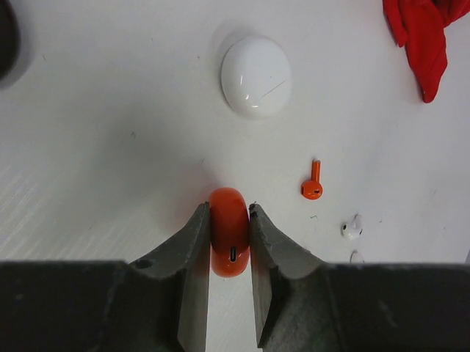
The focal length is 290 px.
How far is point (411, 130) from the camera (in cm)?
33.6
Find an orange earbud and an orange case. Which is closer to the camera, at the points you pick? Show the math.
Orange earbud: pixel (312, 184), depth ≈ 22.7 cm
Orange case: pixel (229, 246), depth ≈ 13.4 cm
Compare the depths: 13.4 < 22.7
Answer: orange case
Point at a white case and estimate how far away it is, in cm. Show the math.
Pixel: (256, 77)
Opposite edges: (253, 35), (257, 117)
Size in the image = √((257 - 253)² + (117 - 35)²) = 82 px
Actual size ≈ 4.6 cm
Depth = focal length × actual size / size in the image = 290 × 4.6 / 82 = 16.3 cm
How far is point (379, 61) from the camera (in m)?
0.271
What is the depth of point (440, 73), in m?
0.307
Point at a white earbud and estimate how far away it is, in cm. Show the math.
Pixel: (352, 229)
Opposite edges: (348, 221), (358, 236)
Size in the image = √((358 - 348)² + (236 - 221)²) = 18 px
Actual size ≈ 1.6 cm
Depth = focal length × actual size / size in the image = 290 × 1.6 / 18 = 25.8 cm
